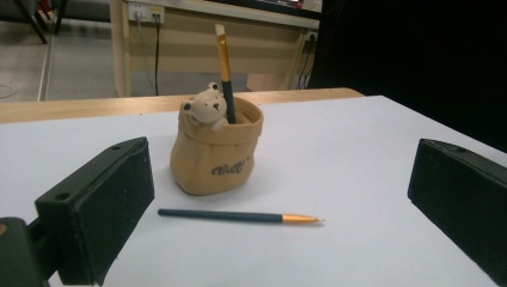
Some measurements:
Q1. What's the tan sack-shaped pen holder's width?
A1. 7.5 cm

